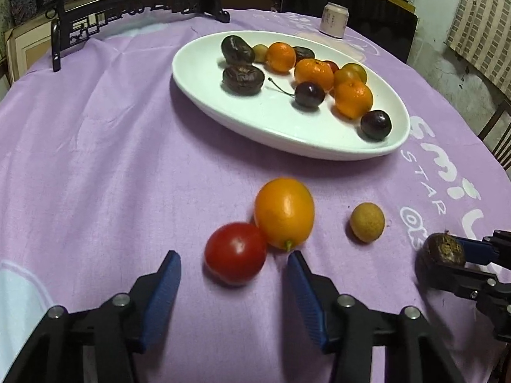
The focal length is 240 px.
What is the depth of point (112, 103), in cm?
20.5
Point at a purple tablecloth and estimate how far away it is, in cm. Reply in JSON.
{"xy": [80, 142], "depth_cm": 17.2}
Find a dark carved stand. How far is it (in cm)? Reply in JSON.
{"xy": [134, 8], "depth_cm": 34.8}
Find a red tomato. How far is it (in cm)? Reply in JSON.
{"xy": [236, 252], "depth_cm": 10.6}
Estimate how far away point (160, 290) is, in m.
0.086
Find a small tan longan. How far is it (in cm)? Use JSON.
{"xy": [367, 222], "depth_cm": 13.0}
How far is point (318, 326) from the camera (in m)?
0.067
